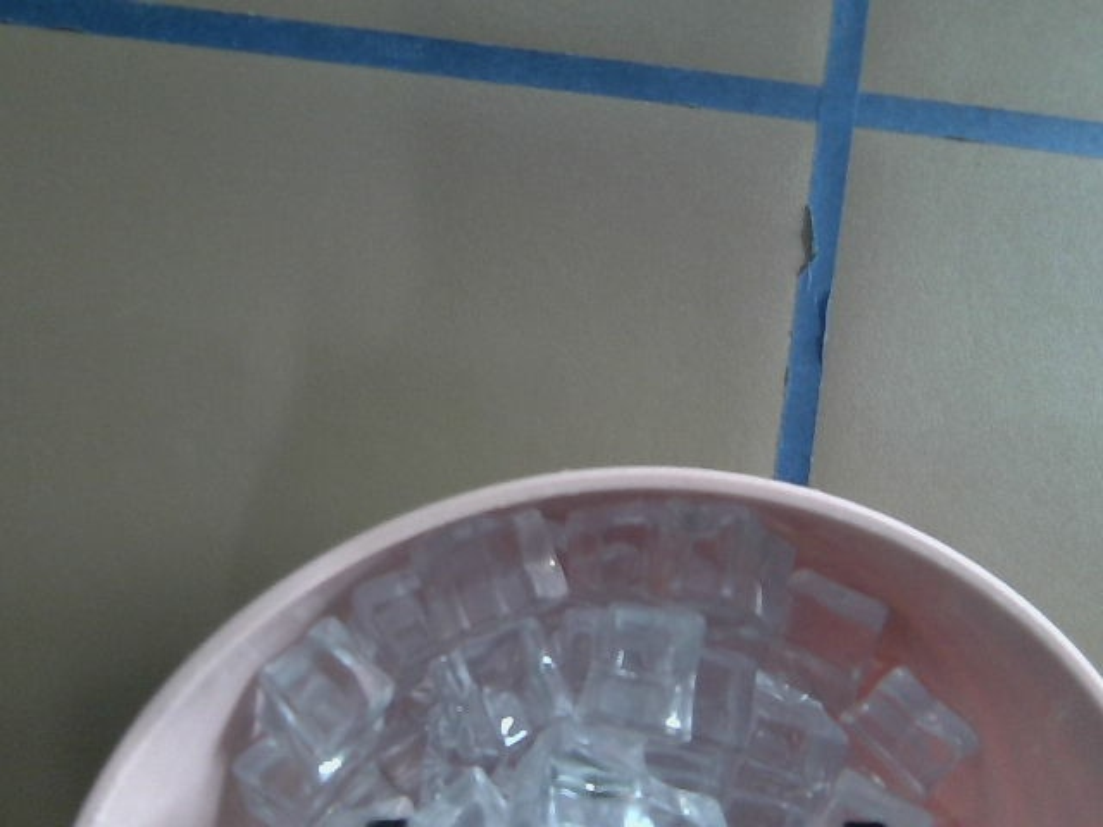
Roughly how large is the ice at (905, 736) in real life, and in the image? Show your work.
Actual size ≈ 2.3 cm
Endpoints: (869, 770), (940, 703)
Size in pixels = sqrt((940 - 869)^2 + (770 - 703)^2) = 98 px
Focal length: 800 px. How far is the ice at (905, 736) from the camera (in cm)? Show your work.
Depth = focal length * actual size / size in pixels = 800 * 2.3 / 98 = 18.8 cm
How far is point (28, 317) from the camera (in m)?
0.218
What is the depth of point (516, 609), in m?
0.169
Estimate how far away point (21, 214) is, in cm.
21.7
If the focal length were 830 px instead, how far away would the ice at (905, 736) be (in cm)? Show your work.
Depth = focal length * actual size / size in pixels = 830 * 2.3 / 98 = 19.5 cm
